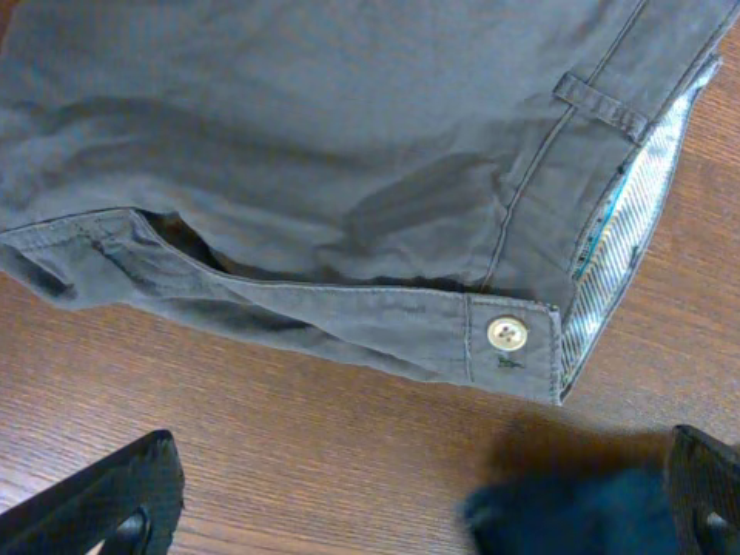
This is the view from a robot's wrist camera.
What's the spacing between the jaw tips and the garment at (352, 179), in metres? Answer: 0.133 m
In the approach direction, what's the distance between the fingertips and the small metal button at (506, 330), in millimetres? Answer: 96 mm
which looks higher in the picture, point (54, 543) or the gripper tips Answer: the gripper tips
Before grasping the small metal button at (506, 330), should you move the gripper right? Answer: yes
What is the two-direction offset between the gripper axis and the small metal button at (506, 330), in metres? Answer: 0.031 m to the right and 0.032 m down
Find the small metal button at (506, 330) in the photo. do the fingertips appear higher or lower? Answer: lower
